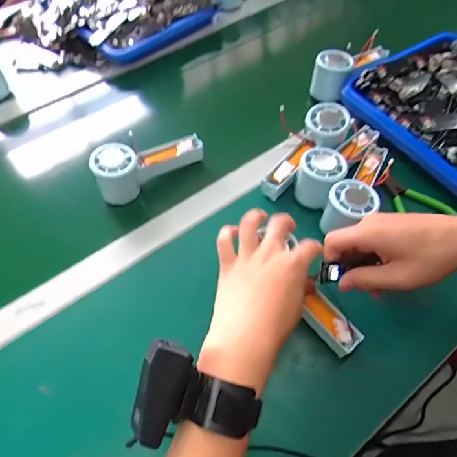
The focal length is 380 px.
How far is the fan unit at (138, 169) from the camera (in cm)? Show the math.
Edges: (96, 183), (199, 138)
Actual span ≈ 15.1 cm
Span in the image = √((199 - 96)² + (183 - 138)²) = 112 px
Distance = focal length · actual span / span in the image = 380 · 15.1 / 112 = 51.2 cm
